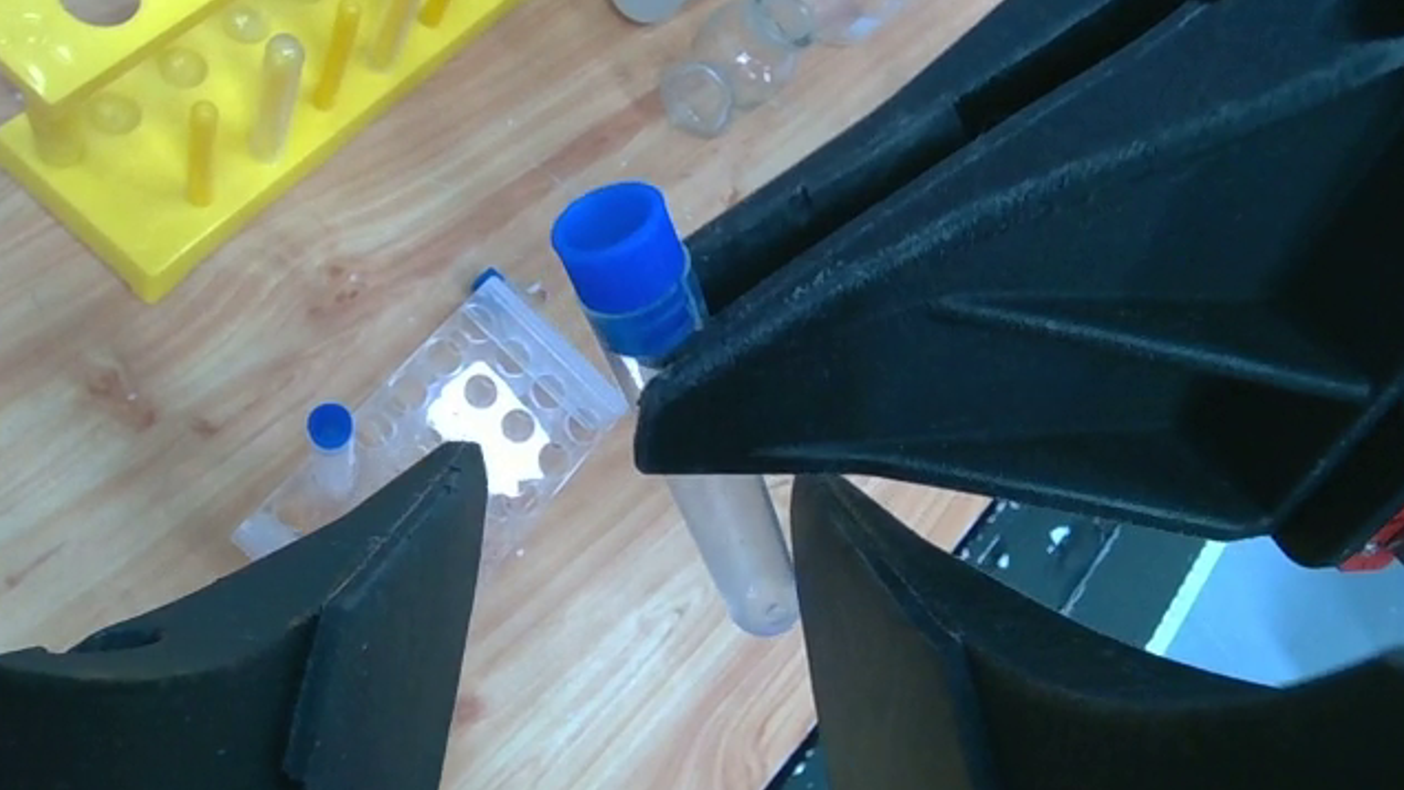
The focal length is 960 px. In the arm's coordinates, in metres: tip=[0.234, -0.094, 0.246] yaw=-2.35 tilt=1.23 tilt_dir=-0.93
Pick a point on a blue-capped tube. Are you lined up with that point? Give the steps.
Blue-capped tube: at (617, 243)
Spot straight below the gripper: (632, 472)
Error right in the picture ≈ -0.025 m
Error up in the picture ≈ 0.010 m
Picture right, in the arm's axes = (cos(yaw), sin(yaw)) = (cos(-2.35), sin(-2.35)) = (-0.703, -0.711)
Picture up, in the arm's axes = (-sin(yaw), cos(yaw)) = (0.711, -0.703)
Move = error right × picture right + error up × picture up = -0.025 × (-0.703, -0.711) + 0.010 × (0.711, -0.703) = (0.025, 0.011) m
New position = tip + move = (0.234, -0.094) + (0.025, 0.011) = (0.259, -0.083) m
Length of the move = √(0.025² + 0.011²) = 0.027 m
Lined up (within 0.02 m)? 0.027 ≥ 0.02, so no
